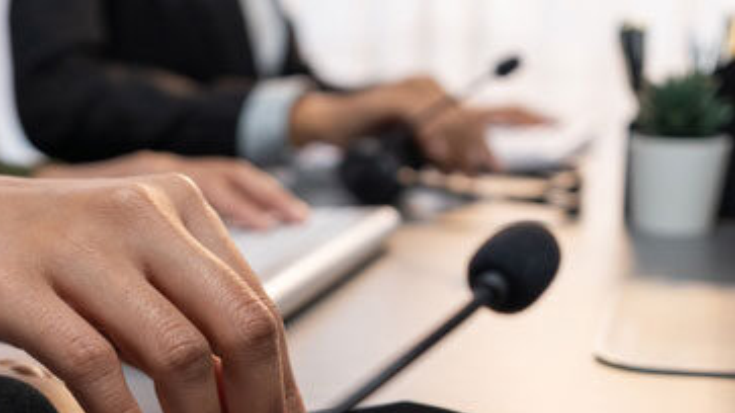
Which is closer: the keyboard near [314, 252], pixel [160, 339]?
pixel [160, 339]
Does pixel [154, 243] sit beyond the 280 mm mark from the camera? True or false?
true
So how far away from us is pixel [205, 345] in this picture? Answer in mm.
roughly 647 mm
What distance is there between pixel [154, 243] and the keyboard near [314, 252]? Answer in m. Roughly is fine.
roughly 0.30 m
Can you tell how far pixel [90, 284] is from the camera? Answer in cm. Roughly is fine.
roughly 66 cm
